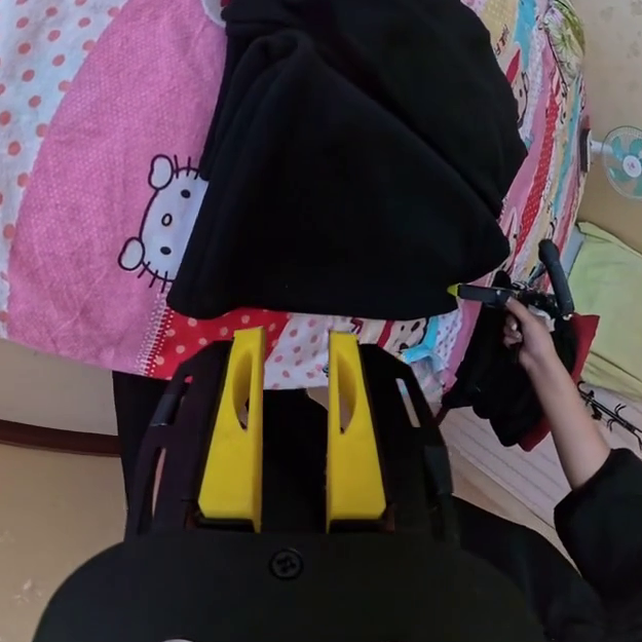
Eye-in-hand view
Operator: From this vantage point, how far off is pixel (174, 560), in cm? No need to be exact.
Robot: 4 cm
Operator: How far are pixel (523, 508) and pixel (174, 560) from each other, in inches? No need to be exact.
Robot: 130 in
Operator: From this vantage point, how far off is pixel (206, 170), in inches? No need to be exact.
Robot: 7 in
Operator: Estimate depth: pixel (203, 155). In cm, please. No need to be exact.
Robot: 17 cm
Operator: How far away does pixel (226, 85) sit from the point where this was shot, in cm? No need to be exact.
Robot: 16 cm
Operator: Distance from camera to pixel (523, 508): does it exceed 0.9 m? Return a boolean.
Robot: True
